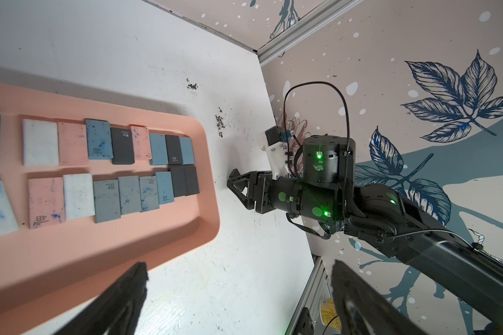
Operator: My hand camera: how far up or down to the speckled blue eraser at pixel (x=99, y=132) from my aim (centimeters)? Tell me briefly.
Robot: Should be 1.4 centimetres up.
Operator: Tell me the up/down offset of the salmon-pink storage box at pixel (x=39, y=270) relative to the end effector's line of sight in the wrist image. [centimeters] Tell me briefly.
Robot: 7.9 centimetres down.
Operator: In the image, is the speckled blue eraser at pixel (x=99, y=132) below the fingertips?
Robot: No.
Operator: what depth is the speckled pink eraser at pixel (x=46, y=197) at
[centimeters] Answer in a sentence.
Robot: The speckled pink eraser at pixel (x=46, y=197) sits about 18.7 centimetres away.
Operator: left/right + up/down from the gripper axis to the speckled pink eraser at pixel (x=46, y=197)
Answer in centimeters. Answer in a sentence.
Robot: Aligning the claw with the speckled pink eraser at pixel (x=46, y=197) in the end effector's frame takes 18.9 centimetres left and 2.5 centimetres down.
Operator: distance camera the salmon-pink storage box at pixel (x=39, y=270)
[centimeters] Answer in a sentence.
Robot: It's 17.9 centimetres away.
